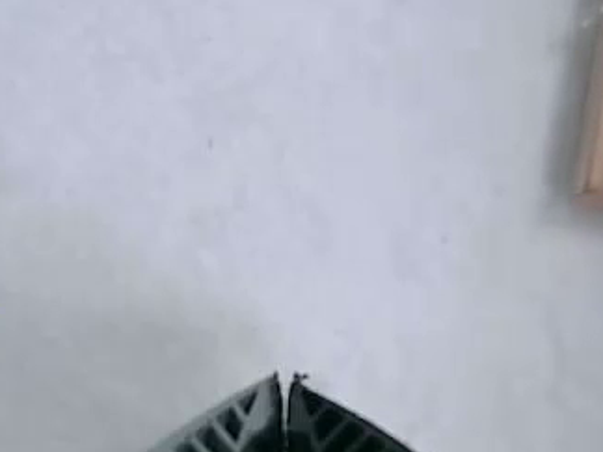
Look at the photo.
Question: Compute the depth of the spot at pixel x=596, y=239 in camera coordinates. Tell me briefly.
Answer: Depth: 15.0 cm.

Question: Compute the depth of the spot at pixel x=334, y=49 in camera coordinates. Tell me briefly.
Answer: Depth: 15.5 cm.

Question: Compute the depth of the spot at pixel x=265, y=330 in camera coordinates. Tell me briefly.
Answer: Depth: 14.8 cm.

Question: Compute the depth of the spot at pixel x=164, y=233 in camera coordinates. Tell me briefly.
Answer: Depth: 15.0 cm.

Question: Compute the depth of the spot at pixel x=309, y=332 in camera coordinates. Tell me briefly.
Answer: Depth: 14.8 cm.

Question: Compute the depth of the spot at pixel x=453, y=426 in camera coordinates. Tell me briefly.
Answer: Depth: 14.5 cm.

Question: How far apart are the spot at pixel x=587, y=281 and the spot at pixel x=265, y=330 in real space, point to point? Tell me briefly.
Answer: 5.8 cm

